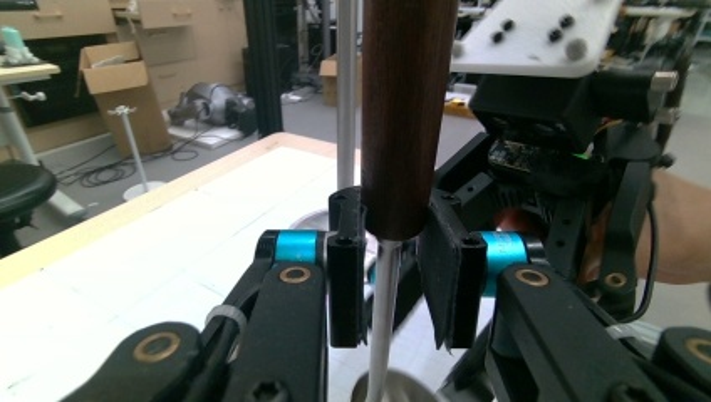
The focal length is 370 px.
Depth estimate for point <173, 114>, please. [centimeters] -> 244.3 centimeters
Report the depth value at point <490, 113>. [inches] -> 5.4 inches
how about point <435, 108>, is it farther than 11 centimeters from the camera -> no
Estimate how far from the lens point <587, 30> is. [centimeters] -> 10.8 centimeters
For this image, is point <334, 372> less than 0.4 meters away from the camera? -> yes
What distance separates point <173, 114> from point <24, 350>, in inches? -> 96.5 inches
